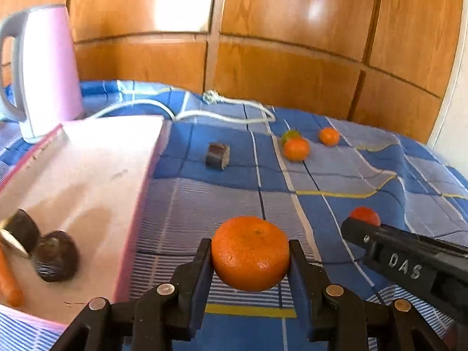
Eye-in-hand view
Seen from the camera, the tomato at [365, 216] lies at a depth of 16.8 cm.
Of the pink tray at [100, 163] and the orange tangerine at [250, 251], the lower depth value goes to the orange tangerine.
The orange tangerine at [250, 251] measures 3.7 cm across.
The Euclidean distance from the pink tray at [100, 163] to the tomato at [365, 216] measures 29.7 cm.
